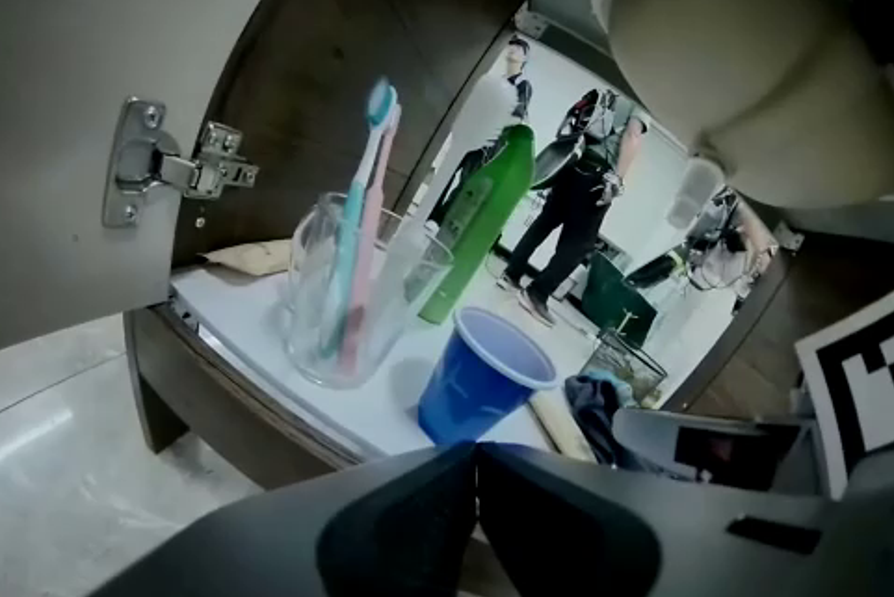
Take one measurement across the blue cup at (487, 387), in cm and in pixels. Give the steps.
Physical size ≈ 5.3 cm
Opposite edges: (435, 365), (524, 403)
Size in the image = √((524 - 435)² + (403 - 365)²) = 97 px
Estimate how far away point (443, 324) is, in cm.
31.5
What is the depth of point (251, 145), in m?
0.150
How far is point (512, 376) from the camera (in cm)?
13.0
